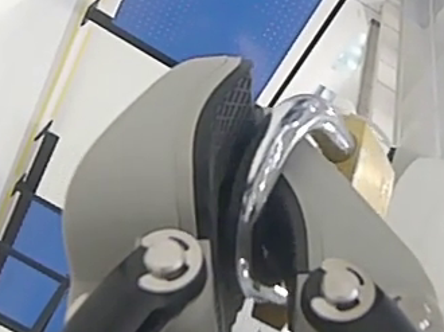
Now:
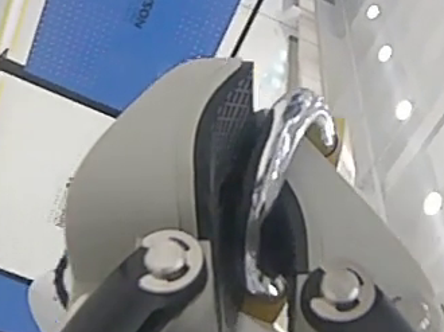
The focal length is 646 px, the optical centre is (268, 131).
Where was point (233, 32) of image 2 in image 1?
[323, 10]
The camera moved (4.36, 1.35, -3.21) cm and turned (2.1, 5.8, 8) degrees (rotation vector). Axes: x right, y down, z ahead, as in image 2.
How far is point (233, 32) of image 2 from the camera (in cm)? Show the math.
Same point in image 1: (323, 10)
Lens distortion: small
Corrected for the turn = (323, 10) rotated by (-2.1, -5.8, -8) degrees = (242, 33)
Shift in x = 242 - 233 = 9 px, too small to triangulate
Estimated depth ≈ 358.0 cm
